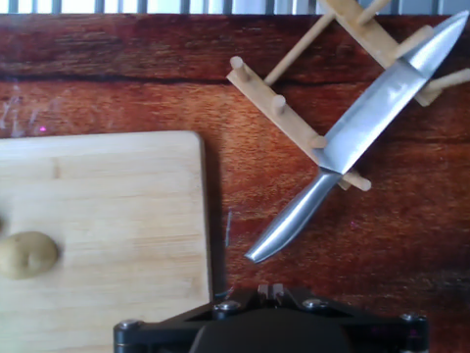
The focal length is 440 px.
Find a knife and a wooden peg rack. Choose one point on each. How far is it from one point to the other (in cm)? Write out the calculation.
Knife: at (385, 98), depth ≈ 40.4 cm
Wooden peg rack: at (389, 50), depth ≈ 41.5 cm
Difference across the image ≈ 4.7 cm
Depth difference = 41.5 − 40.4 = 1.1 cm
Straight-line distance = √(difference across the image² + depth difference²) = √(4.7² + 1.1²) = 4.8 cm
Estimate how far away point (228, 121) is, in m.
0.43
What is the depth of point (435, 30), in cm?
39.9
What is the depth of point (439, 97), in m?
0.43
